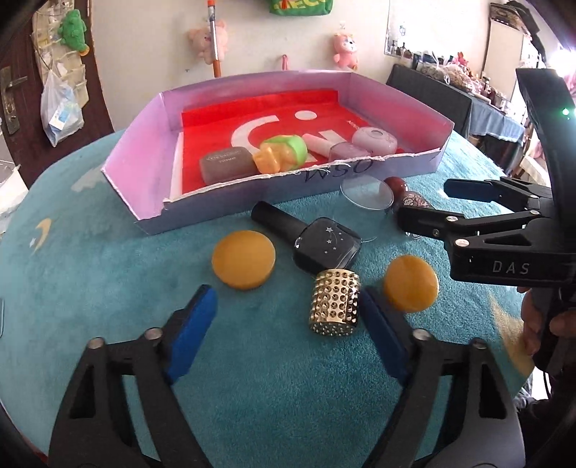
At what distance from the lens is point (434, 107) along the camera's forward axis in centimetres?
89.5

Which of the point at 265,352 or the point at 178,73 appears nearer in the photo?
the point at 265,352

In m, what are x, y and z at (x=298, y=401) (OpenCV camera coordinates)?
(0.006, 0.085, 0.086)

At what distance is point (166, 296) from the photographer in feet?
0.40

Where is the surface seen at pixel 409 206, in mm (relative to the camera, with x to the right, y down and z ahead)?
(82, -16, 131)

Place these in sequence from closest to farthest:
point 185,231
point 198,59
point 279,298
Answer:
point 279,298
point 185,231
point 198,59

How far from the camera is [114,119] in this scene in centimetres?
88.9

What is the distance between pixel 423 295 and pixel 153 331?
0.14m

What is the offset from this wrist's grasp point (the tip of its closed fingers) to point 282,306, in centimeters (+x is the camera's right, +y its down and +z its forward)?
(-0.2, 0.9, -1.0)

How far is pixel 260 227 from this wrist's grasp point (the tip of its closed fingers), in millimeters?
50

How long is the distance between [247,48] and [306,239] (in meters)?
1.22

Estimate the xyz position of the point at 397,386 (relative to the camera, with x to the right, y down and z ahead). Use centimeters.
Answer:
(6.0, 8.5, 8.6)

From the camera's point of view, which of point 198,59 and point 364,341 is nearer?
point 364,341

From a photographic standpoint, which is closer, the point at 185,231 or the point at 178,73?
the point at 185,231

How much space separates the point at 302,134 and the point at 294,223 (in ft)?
0.53

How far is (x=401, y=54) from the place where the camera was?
38.76 inches

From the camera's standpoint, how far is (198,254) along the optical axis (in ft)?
0.47

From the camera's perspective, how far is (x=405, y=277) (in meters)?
0.11

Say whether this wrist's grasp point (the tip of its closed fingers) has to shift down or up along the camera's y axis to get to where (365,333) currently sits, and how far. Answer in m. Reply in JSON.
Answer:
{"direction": "down", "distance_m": 0.023}

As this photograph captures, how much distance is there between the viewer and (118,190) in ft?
0.37

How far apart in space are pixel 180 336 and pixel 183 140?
260 mm

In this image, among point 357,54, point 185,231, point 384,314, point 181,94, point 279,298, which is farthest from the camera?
point 357,54

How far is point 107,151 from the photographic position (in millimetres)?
265

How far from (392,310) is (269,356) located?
6.5 centimetres

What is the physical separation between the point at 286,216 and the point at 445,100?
126.6 centimetres

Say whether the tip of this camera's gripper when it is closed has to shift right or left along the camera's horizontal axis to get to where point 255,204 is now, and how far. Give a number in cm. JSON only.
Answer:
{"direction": "left", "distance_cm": 2.1}

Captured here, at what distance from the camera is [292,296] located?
0.12 m
